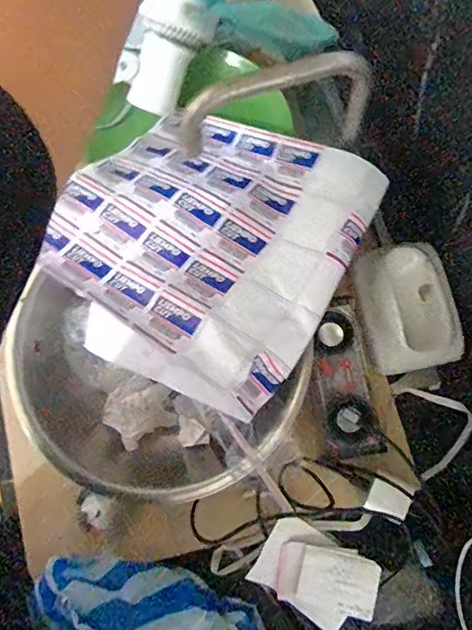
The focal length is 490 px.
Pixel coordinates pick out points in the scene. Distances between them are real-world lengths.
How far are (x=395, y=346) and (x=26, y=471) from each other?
0.42 metres

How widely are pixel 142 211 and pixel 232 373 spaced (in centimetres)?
20.2

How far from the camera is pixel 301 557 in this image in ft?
1.68

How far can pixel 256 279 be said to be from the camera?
0.48 metres

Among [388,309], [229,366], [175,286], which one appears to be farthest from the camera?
[388,309]

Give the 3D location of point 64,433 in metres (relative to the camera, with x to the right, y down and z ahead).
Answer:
(-0.188, 0.129, 0.534)

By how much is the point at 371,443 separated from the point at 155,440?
0.762ft

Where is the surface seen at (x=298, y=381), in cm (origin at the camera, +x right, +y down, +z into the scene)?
(6.1, 6.5, 48.0)

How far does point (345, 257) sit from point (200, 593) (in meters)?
0.36

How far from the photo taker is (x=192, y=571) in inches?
20.12

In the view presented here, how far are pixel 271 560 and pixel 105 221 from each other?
15.55 inches

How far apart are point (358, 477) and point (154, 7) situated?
1.751 feet

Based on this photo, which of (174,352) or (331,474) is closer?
(174,352)

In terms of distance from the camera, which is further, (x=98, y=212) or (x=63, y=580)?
(x=98, y=212)

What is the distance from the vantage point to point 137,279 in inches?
19.02

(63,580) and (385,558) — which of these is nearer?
(63,580)

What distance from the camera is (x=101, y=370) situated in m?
0.54

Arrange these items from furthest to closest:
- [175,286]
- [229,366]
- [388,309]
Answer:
[388,309] > [175,286] > [229,366]

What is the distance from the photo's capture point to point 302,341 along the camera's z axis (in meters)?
0.45

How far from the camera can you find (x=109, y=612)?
1.405 ft

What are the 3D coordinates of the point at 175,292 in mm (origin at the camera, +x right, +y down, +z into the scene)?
(-58, -22, 472)

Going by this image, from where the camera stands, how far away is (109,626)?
41.8cm

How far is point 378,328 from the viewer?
0.53m
